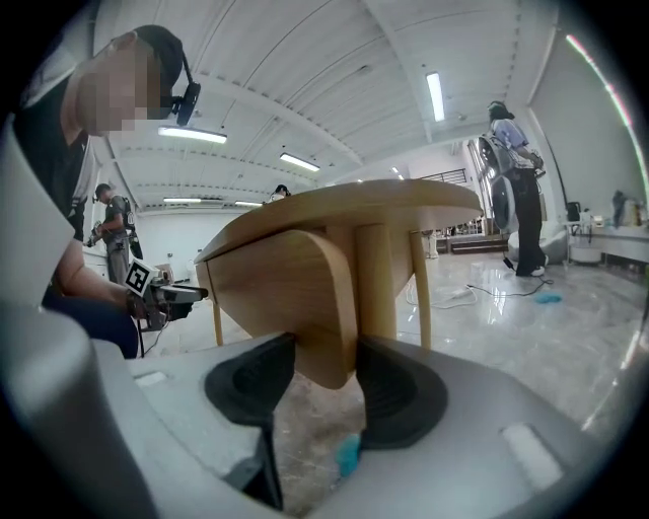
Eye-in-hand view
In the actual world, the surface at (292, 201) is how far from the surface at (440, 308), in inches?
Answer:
About 40.2 in, straight-line.
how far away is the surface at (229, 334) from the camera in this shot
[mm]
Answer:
Its depth is about 818 mm.
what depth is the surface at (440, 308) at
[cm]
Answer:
It's 75.5 cm away.
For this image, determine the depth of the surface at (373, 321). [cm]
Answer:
Estimated at 13.4 cm.
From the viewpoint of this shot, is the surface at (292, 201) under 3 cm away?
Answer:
No.
